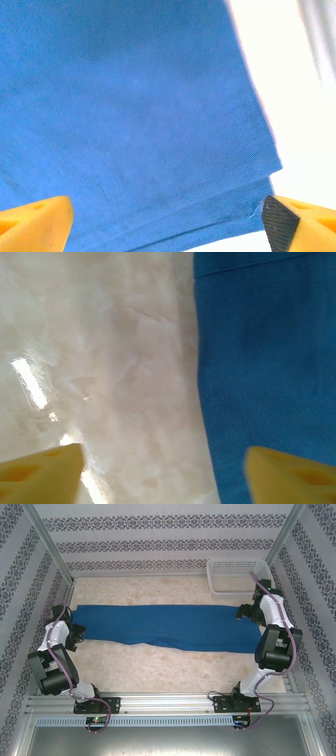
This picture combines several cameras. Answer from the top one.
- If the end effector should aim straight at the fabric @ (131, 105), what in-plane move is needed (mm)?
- 32 mm left and 11 mm up
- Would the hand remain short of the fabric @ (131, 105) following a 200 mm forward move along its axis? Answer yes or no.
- no
